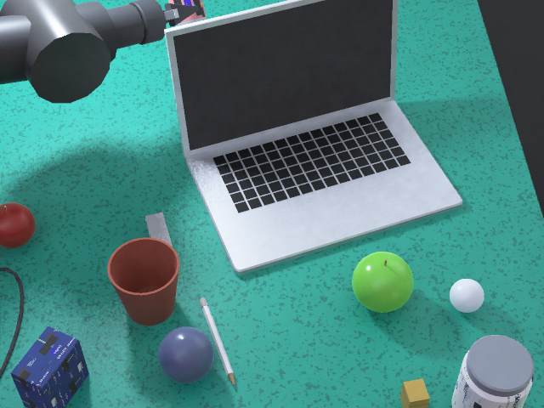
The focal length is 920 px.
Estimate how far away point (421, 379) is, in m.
1.06
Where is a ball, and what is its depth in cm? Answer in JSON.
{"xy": [467, 295], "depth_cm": 113.7}
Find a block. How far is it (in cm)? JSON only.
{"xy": [414, 394], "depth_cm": 104.9}
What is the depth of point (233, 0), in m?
1.59
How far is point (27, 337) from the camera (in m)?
1.14
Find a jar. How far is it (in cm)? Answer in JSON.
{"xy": [494, 375], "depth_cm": 98.8}
